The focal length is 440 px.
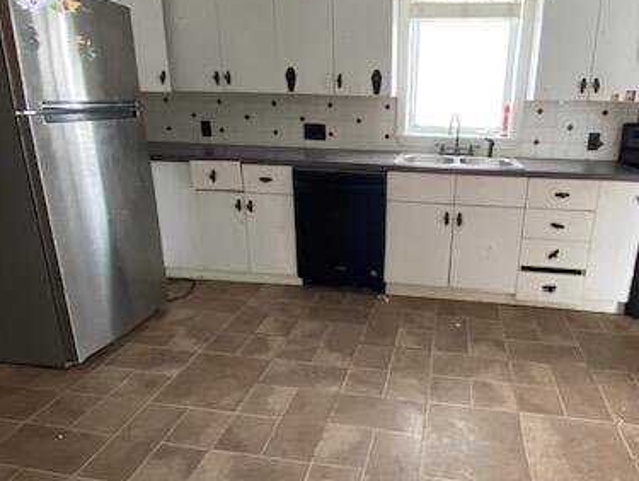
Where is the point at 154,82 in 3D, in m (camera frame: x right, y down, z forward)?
(-1.11, -1.12, 3.27)

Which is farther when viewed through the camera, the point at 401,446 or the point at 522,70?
the point at 522,70

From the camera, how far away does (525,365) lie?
221 cm

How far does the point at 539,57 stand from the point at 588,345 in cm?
182

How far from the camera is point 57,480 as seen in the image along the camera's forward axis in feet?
5.96

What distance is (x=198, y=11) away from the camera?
10.3 ft

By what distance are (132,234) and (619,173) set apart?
2.89m

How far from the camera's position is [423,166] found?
2682 mm

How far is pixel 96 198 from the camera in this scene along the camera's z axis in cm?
243

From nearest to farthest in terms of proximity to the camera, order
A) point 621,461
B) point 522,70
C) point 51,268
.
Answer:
1. point 621,461
2. point 51,268
3. point 522,70

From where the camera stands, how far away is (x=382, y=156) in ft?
10.1

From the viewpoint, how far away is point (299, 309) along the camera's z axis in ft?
9.65

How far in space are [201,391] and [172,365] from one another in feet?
0.99

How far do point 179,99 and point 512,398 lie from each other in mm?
3151

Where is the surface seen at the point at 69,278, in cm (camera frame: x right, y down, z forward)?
(-115, 17, 234)

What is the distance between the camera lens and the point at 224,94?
11.5ft

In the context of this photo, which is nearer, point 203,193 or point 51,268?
point 51,268

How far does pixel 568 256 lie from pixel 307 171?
178cm

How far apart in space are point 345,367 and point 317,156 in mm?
1465

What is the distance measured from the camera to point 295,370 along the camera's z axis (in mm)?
2326

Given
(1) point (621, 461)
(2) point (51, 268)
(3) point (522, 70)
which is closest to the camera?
(1) point (621, 461)

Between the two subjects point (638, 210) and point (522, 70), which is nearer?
point (638, 210)

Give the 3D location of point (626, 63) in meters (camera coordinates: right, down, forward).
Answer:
(1.96, -1.13, 2.43)
